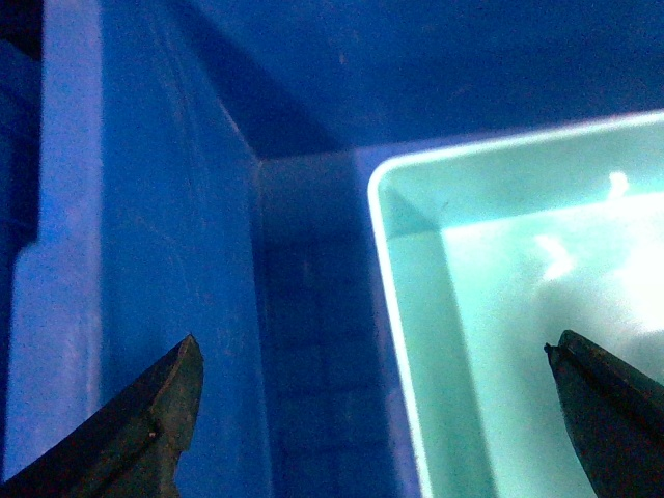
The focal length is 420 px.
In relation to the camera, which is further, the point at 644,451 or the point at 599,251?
the point at 599,251

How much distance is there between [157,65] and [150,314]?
9.9 centimetres

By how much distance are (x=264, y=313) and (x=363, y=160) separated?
0.396 ft

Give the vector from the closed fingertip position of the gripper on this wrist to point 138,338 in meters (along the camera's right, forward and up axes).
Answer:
(-0.068, 0.021, 0.000)

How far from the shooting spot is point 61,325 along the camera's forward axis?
10.3cm

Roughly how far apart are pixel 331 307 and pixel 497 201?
0.116 m

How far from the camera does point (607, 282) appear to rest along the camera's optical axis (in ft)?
0.808

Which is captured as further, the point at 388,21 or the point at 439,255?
the point at 439,255

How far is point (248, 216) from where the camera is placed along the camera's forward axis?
0.851ft

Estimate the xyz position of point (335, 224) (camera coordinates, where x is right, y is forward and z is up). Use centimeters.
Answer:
(-0.4, 27.7, 2.3)

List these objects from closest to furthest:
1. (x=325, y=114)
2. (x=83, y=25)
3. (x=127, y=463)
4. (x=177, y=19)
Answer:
(x=127, y=463) → (x=83, y=25) → (x=177, y=19) → (x=325, y=114)

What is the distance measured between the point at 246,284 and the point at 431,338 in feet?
0.363

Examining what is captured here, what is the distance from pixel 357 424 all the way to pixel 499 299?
0.112 m

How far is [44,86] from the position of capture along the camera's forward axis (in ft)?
0.400

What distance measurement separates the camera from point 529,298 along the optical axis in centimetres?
24.8

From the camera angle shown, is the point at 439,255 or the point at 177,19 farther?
the point at 439,255

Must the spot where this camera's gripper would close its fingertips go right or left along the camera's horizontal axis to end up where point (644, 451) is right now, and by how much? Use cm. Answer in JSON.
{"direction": "right", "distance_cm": 4.5}

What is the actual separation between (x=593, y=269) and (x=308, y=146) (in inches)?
7.50

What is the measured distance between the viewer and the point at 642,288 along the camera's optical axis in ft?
0.800

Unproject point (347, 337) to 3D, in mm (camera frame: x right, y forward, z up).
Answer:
(3, 259, -48)

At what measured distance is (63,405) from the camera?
9.8cm

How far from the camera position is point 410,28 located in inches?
7.56

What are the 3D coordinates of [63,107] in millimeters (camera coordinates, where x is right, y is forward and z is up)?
(-79, 119, 43)

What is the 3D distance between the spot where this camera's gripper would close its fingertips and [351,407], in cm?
16.4

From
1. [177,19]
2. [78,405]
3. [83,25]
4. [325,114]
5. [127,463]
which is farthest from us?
[325,114]

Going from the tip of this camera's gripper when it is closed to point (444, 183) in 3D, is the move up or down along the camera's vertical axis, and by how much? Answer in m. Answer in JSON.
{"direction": "up", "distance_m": 0.058}

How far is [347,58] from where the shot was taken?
0.671 ft
